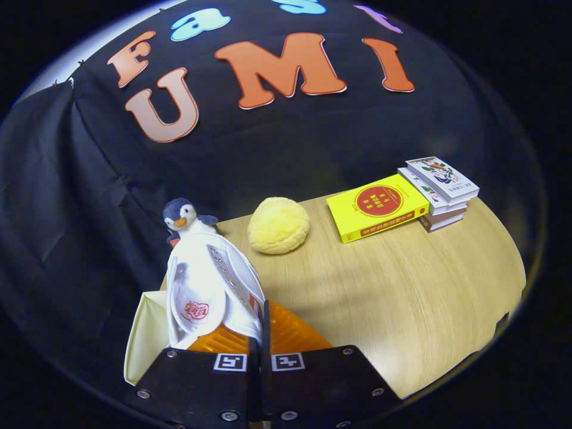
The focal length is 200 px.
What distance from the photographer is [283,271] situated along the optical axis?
45.7cm

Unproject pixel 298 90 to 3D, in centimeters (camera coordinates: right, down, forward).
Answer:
(5.4, -44.2, 49.5)

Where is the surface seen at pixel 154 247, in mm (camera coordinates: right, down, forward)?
(-677, 194, 832)

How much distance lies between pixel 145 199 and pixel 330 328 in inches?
37.08

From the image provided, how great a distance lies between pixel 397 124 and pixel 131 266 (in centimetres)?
136.6

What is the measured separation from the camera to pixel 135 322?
0.226 meters

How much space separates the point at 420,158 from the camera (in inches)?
22.13

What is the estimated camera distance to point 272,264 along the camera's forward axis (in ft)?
1.586

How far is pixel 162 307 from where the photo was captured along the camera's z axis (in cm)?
31.6

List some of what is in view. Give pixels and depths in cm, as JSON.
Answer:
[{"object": "penguin toy", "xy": [185, 217], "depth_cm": 48.3}, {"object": "wooden table", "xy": [407, 298], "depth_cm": 31.0}, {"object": "yellow round plush", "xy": [279, 225], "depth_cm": 45.8}, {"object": "pale cream panel", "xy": [142, 345], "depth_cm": 20.8}, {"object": "yellow book", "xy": [377, 207], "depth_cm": 48.0}, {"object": "white shoe", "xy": [214, 286], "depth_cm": 11.8}]

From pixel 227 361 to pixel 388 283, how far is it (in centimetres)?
39.5

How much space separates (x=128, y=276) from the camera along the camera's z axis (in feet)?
2.294

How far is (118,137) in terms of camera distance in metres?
0.557

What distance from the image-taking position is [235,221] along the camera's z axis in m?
0.669

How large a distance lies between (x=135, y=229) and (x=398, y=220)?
1.070m

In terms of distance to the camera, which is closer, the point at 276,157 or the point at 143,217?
the point at 276,157

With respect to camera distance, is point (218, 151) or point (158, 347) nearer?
point (158, 347)

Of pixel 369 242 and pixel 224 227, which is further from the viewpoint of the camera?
pixel 224 227
